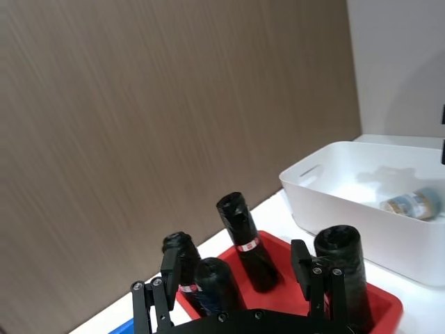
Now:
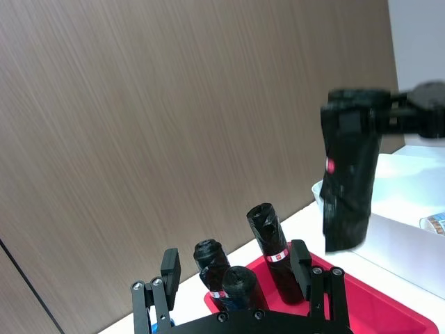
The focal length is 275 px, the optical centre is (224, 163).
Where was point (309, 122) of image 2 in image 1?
[275, 110]
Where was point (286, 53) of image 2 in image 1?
[252, 39]
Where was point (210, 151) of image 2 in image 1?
[175, 140]
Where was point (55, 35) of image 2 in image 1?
out of view
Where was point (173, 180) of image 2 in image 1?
[137, 171]
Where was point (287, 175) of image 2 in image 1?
[254, 163]
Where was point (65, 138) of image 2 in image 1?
[8, 127]
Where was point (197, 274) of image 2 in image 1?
hidden
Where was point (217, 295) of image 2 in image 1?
[189, 289]
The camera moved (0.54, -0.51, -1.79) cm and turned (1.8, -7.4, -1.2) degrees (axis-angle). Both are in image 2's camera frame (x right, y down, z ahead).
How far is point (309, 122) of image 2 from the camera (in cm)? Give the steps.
Match in image 1: (275, 110)
Lens distortion: small
Without the rotation = (275, 110) rotated by (-1.8, 7.4, 1.2) degrees = (314, 119)
Shift in x = 314 - 309 = 5 px, too small to triangulate
Estimated depth ≈ 67.3 cm
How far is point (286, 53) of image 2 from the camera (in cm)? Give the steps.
Match in image 1: (252, 39)
Lens distortion: small
Without the rotation = (252, 39) rotated by (-1.8, 7.4, 1.2) degrees = (290, 48)
Shift in y = 48 - 53 = -5 px, too small to triangulate
Estimated depth ≈ 61.8 cm
